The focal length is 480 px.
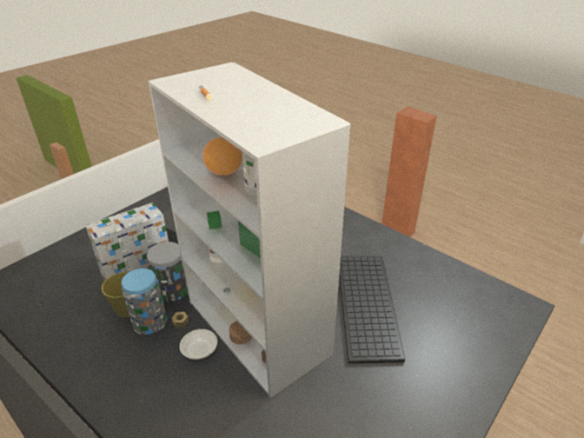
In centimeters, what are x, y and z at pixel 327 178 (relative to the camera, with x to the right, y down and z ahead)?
(5.8, -6.7, 79.5)

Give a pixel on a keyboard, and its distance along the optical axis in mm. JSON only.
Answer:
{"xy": [368, 312], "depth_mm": 1196}

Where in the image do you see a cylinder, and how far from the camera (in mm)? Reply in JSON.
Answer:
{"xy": [238, 334], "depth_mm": 1127}

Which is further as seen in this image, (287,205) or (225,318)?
(225,318)

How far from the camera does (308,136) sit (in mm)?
731

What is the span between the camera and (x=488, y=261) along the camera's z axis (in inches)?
104.18

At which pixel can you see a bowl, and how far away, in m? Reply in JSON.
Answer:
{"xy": [198, 344], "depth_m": 1.139}

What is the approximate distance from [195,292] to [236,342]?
7.33 inches

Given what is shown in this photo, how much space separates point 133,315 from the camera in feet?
3.705

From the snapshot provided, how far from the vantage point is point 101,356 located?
1.122 meters

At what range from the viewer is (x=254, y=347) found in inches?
44.32

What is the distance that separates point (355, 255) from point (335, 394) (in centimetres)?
46.0

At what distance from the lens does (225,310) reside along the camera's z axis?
121.7cm

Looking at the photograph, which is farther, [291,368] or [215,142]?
[291,368]

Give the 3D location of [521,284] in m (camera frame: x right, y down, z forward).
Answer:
(1.226, 0.350, 2.495)

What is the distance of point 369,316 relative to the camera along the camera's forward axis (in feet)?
3.887

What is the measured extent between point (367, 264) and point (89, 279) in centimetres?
74.4

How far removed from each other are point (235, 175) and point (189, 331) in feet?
1.504

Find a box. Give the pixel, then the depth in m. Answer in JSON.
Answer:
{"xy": [126, 239], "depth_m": 1.205}

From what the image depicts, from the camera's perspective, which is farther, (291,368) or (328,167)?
(291,368)

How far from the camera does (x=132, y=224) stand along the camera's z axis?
119.7 cm
